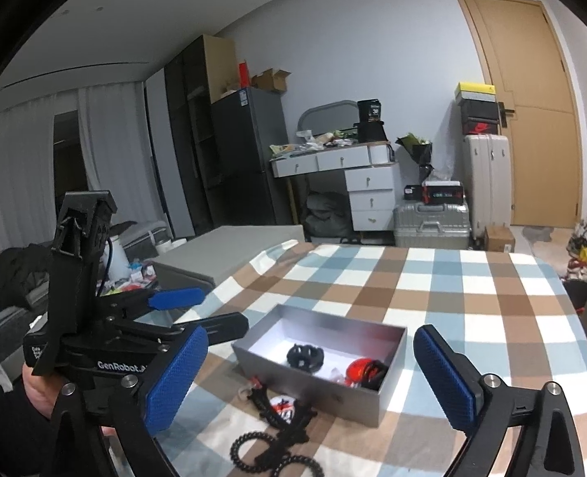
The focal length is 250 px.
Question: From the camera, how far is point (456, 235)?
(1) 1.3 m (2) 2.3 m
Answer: 1

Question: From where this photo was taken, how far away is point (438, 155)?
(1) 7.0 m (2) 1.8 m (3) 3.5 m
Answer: 2

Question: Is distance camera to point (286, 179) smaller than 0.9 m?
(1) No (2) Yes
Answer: 1

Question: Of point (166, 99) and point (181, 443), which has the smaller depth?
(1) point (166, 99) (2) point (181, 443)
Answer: 2

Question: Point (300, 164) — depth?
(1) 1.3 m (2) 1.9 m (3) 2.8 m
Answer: 2

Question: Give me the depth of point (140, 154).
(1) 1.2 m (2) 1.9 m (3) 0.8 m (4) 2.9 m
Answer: 4

